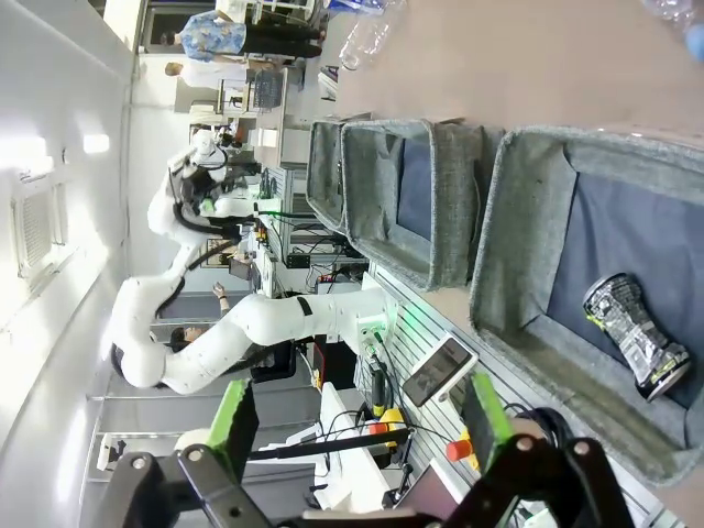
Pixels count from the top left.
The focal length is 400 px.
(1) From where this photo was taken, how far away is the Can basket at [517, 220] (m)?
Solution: Measured from the camera, the Can basket at [517, 220] is 0.396 meters away.
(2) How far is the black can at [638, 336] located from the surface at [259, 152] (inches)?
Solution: The real-world distance between the black can at [638, 336] and the surface at [259, 152] is approximately 101.7 inches.
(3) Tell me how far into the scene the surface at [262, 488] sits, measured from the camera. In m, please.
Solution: The camera is separated from the surface at [262, 488] by 2.883 meters.
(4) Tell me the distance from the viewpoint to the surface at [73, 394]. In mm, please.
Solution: From where the picture was taken, the surface at [73, 394] is about 2795 millimeters away.
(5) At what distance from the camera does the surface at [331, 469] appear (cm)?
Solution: The surface at [331, 469] has a depth from the camera of 119.2 centimeters.
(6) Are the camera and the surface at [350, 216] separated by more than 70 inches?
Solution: No.
